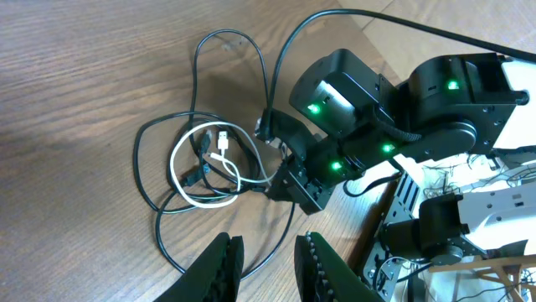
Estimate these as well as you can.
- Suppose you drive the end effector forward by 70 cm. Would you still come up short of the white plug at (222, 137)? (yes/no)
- no
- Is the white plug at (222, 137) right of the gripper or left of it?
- left
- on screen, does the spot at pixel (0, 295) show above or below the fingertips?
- below
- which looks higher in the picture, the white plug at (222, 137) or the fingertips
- the white plug at (222, 137)
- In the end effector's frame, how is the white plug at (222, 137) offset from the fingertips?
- left by 7.1 cm, down by 8.9 cm, forward by 30.5 cm
